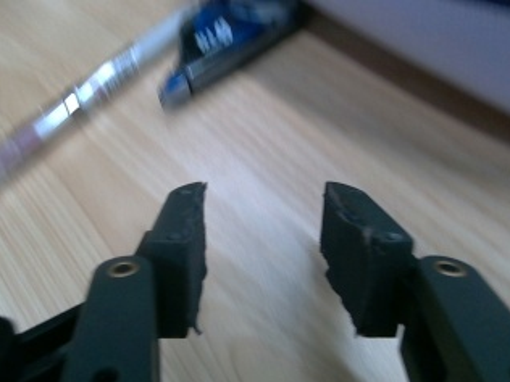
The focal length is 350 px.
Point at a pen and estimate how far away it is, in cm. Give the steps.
Location: (91, 92)
Endpoints: (66, 92), (82, 113)
Apparent size = √((82 − 66)² + (113 − 92)²) = 26 px
Actual size ≈ 1.1 cm
Depth = focal length × actual size ÷ apparent size = 350 × 1.1 ÷ 26 = 14.8 cm
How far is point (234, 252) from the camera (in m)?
0.120
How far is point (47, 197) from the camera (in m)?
0.135
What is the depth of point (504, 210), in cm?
12.1
